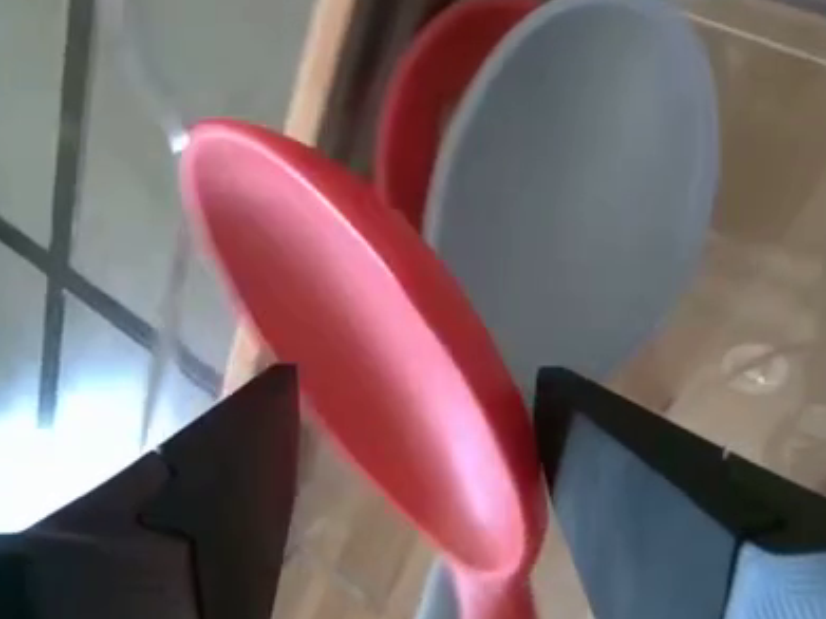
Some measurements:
### In the gripper's own coordinates, how far up or down is the grey spoon seen at (584, 163) from its approach axis?
Up by 2.8 centimeters

### distance from fingertips to the red utensil seen at (351, 353)?
~2.5 centimeters

### Lateral shift needed to align the end effector with the grey spoon seen at (584, 163)?
Right by 3.9 centimeters

### What distance along the pointing axis separates the jaws from the grey spoon seen at (584, 163)?
~5.0 centimeters

